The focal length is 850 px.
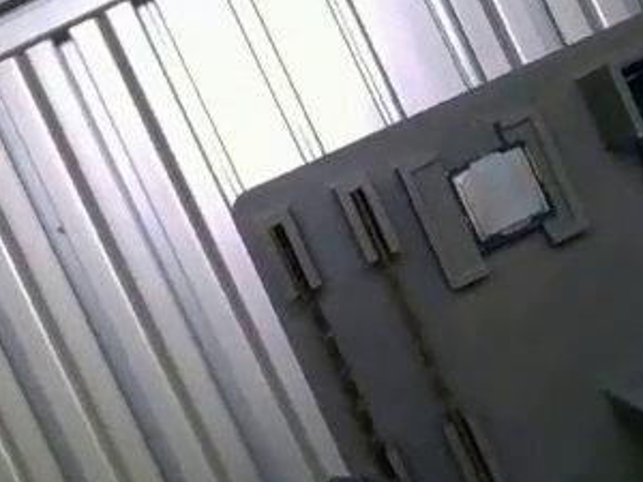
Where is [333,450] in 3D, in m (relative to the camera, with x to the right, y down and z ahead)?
(0.005, 0.093, 0.374)

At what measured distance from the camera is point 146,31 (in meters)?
0.37

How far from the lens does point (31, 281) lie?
0.37 meters

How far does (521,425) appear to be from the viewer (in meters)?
0.37

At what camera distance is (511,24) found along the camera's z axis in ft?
1.23

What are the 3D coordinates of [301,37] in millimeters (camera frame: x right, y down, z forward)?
(-9, -89, 373)

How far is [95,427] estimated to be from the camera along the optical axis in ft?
1.23

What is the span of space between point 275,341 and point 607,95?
0.17m

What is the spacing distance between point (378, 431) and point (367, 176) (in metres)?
0.11

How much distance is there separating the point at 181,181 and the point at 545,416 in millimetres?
189

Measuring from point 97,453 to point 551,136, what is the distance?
0.796ft

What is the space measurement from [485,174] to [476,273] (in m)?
0.04

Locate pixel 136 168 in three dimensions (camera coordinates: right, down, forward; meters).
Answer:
(-0.082, -0.032, 0.373)

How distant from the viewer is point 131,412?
374 mm

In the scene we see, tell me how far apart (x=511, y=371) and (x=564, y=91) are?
0.405 ft

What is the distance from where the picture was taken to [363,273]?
1.196ft

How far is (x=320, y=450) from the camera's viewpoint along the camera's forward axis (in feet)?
1.23

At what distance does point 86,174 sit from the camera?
37.3 centimetres
